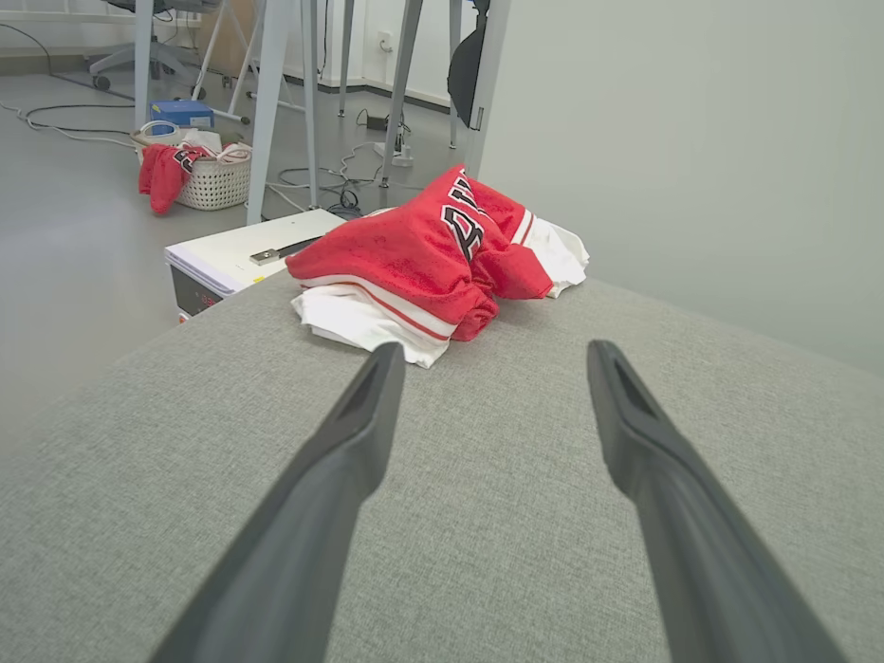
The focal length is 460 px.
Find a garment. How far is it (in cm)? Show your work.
Location: (167, 167)
Opposite edges: (143, 151), (184, 183)
Size in the image = sqrt((184 - 143)**2 + (183 - 151)**2) = 52 px
Physical size ~ 13.4 cm
Depth = focal length * physical size / size in the image = 460 * 13.4 / 52 = 118.5 cm
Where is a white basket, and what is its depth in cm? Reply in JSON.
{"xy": [213, 191], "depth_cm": 122.7}
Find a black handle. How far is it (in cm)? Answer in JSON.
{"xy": [748, 636], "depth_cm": 5.0}
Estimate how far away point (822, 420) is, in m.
0.337
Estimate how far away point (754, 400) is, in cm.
34.3
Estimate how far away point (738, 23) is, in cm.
52.4
